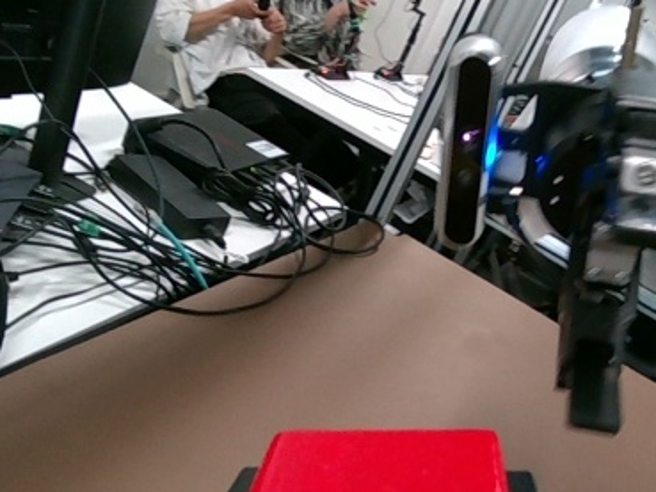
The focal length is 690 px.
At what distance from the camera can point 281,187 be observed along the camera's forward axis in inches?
48.02

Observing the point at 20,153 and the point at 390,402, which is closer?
the point at 390,402

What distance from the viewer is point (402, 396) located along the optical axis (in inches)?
32.83

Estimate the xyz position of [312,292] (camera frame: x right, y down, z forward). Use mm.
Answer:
(-20, 65, 986)

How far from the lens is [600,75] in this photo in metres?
0.358

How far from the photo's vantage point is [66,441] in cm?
59.4

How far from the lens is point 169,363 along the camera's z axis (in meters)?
0.731

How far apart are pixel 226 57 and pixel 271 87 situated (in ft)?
2.090

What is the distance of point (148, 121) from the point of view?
114.2 centimetres

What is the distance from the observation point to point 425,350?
3.158 feet

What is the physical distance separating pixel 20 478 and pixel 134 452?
0.090m

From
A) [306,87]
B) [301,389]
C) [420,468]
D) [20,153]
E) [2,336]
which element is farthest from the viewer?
[306,87]

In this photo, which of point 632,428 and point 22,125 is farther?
point 22,125

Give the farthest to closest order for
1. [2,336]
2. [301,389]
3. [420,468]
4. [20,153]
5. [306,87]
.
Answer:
[306,87], [20,153], [301,389], [2,336], [420,468]

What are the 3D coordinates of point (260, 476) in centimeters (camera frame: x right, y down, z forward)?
(-1.2, 4.3, 13.2)

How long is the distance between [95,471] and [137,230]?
0.423 metres

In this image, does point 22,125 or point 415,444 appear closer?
point 415,444

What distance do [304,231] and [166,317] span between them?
372 mm

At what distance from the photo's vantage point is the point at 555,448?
859 mm

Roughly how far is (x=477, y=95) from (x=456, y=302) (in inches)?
33.19

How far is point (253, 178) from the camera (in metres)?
1.164

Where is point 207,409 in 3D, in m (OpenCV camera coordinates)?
(-0.115, 0.158, 0.689)

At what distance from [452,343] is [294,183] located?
42.0 cm
